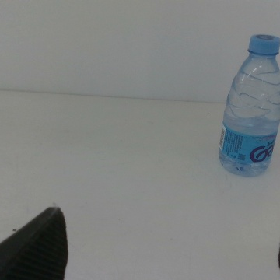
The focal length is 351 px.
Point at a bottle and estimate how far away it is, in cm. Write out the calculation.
Position in the image: (251, 109)
Opposite edges: (239, 174), (270, 35)
Size in the image = √((270 - 239)² + (174 - 35)²) = 142 px
Physical size ≈ 16.4 cm
Depth = focal length · physical size / size in the image = 351 · 16.4 / 142 = 40.5 cm
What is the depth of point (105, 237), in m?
0.340
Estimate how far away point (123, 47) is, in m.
0.596
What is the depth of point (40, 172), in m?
0.424
